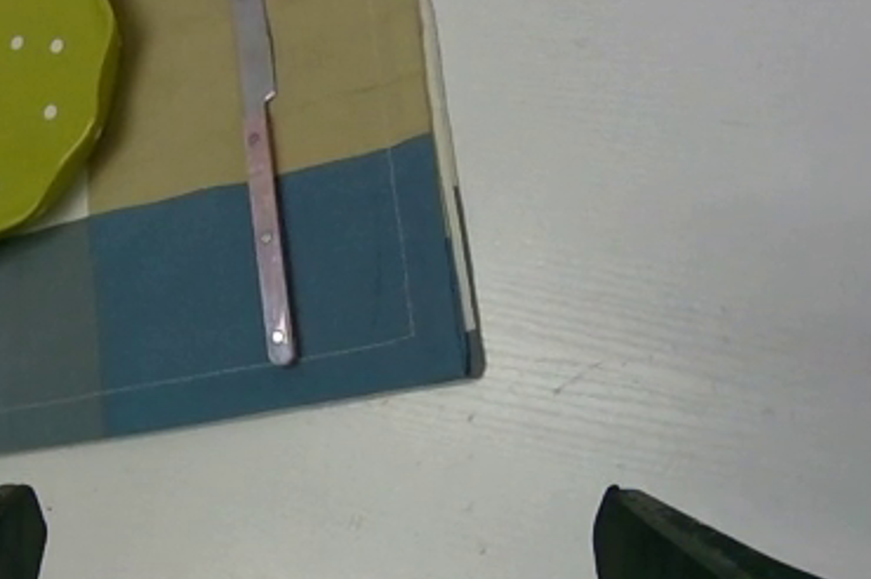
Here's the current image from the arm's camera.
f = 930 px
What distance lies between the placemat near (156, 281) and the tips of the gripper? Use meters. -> Approximately 0.30 m
